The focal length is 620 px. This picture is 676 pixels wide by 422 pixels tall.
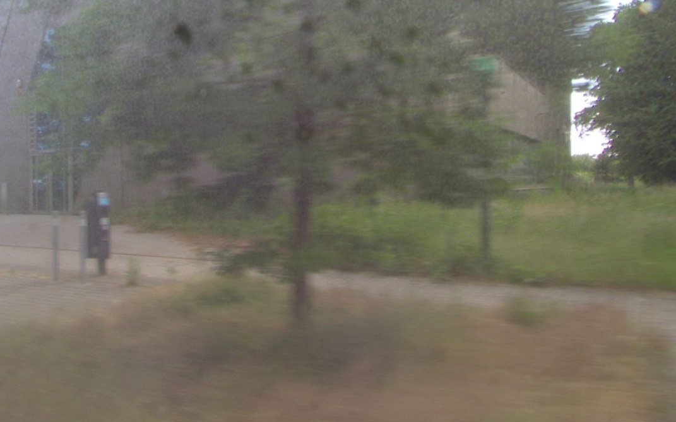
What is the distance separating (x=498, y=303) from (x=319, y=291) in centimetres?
241

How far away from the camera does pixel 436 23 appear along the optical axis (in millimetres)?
3926

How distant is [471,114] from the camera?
519cm

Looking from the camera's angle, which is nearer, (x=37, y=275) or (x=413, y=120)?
(x=413, y=120)

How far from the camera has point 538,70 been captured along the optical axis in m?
4.34

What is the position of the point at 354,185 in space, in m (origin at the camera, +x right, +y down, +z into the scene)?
(0.16, -0.27, 6.95)

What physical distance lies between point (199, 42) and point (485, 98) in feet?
7.05

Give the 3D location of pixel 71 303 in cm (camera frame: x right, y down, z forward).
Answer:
(-357, 119, 795)

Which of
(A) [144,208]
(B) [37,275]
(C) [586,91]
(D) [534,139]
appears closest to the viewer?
(C) [586,91]

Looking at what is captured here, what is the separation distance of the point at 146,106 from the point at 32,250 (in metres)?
10.7

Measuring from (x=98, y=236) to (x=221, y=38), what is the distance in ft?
19.0

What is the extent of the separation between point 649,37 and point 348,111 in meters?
1.86

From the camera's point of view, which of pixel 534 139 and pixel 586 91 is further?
pixel 534 139

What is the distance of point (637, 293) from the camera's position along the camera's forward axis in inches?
338

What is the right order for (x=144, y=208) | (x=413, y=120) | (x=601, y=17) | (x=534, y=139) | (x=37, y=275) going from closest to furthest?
1. (x=601, y=17)
2. (x=413, y=120)
3. (x=37, y=275)
4. (x=144, y=208)
5. (x=534, y=139)

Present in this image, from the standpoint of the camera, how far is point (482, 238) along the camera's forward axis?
472 inches

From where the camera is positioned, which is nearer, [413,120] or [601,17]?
[601,17]

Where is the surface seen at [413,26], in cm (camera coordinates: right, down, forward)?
(44, -106, 376)

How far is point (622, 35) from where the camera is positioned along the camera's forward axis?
409 cm

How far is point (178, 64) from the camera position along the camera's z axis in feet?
14.5

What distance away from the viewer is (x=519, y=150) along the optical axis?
6.00 m

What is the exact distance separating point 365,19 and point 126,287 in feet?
18.1

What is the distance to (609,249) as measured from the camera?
11333 mm
